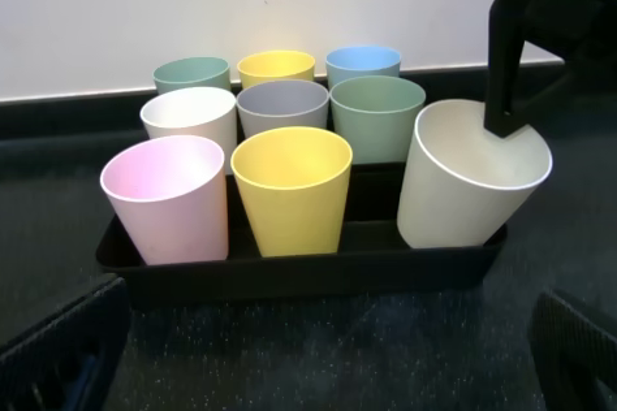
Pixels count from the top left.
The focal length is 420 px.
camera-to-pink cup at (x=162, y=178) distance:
11.4 inches
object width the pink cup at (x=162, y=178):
2.6 inches
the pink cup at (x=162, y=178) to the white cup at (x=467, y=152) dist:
8.0 inches
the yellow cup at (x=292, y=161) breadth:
2.4 inches
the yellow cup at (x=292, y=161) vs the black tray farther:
the yellow cup
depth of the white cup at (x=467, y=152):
10.6 inches
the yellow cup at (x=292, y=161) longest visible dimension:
3.4 inches
